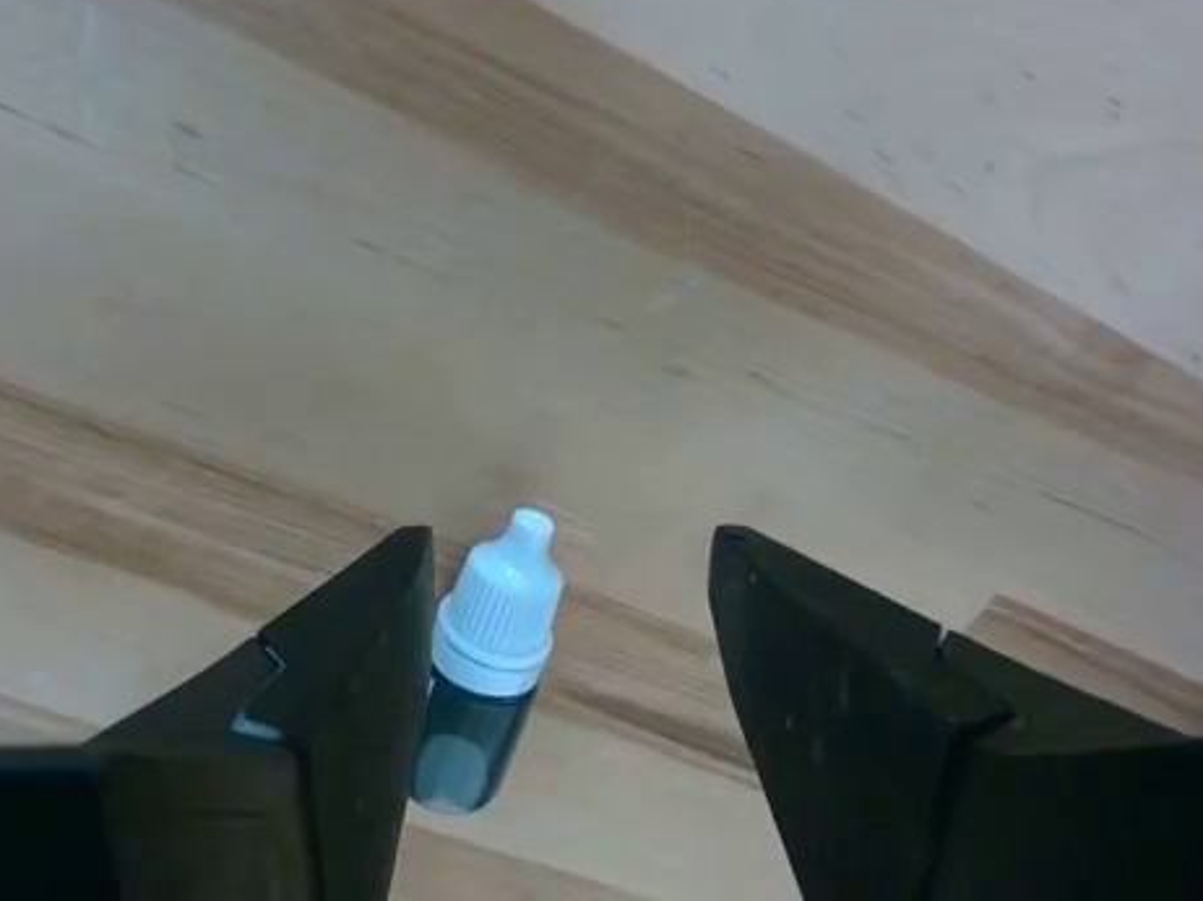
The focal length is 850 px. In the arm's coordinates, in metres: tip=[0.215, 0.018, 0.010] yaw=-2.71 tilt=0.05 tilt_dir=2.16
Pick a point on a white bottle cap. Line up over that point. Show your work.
White bottle cap: at (496, 618)
Where the gripper would land: (579, 491)
Gap right in the image ≈ -0.013 m
Gap up in the image ≈ -0.012 m
Image right, in the arm's axes = (cos(yaw), sin(yaw)) = (cos(-2.71), sin(-2.71)) = (-0.908, -0.418)
Image up, in the arm's axes = (-sin(yaw), cos(yaw)) = (0.418, -0.908)
Move = gap right × image right + gap up × image up = -0.013 × (-0.908, -0.418) + (-0.012) × (0.418, -0.908) = (0.007, 0.016) m
New position = tip + move = (0.215, 0.018) + (0.007, 0.016) = (0.222, 0.034) m
Length of the move = √(0.007² + 0.016²) = 0.017 m
Lined up already (within 0.02 m)? 0.017 < 0.02, so yes
